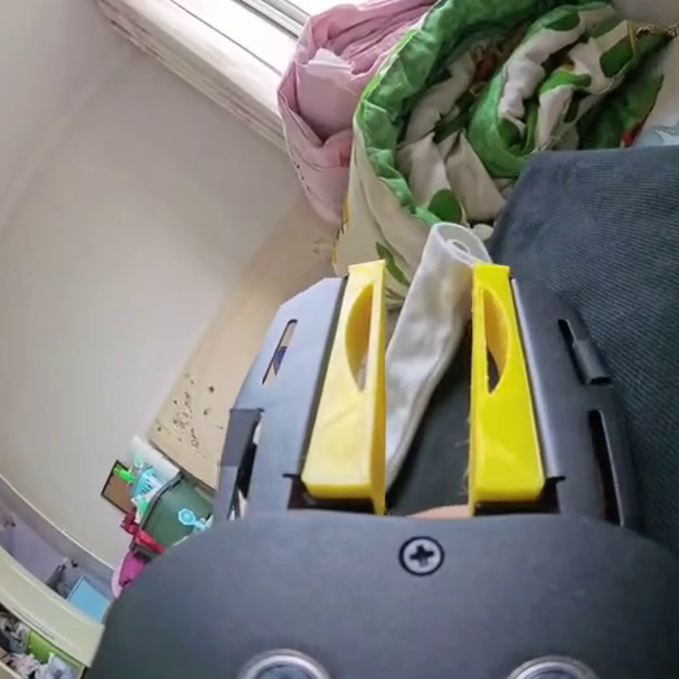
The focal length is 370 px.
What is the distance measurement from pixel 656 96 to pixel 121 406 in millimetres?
3740

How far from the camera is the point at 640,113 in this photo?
52.9 centimetres

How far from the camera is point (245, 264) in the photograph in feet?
9.631

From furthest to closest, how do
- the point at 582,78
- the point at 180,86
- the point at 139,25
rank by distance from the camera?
the point at 180,86
the point at 139,25
the point at 582,78

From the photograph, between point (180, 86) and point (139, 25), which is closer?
point (139, 25)

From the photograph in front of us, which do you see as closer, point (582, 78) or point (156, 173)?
point (582, 78)

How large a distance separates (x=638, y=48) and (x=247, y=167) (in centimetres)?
289.2

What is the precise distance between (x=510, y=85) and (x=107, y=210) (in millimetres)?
3258

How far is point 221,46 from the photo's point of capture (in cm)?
177.1

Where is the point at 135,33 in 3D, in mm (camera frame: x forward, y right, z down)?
(2023, -1718, -2168)

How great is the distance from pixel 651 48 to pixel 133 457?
12.841 feet

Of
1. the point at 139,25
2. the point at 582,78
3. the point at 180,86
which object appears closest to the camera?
the point at 582,78

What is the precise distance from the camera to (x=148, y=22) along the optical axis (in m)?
1.779

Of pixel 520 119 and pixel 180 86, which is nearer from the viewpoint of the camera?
pixel 520 119

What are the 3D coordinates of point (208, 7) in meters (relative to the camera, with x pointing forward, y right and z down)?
(1.767, -1.008, -2.078)

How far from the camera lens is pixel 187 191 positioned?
2.846m

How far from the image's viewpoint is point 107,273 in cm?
284.6

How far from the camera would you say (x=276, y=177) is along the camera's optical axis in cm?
289.9

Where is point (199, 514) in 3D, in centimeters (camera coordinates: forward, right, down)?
(264.0, -109.1, 132.4)

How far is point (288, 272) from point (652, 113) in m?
2.670

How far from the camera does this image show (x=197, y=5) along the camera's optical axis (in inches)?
69.23

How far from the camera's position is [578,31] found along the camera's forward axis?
55.8cm

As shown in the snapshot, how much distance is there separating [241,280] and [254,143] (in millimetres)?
1150
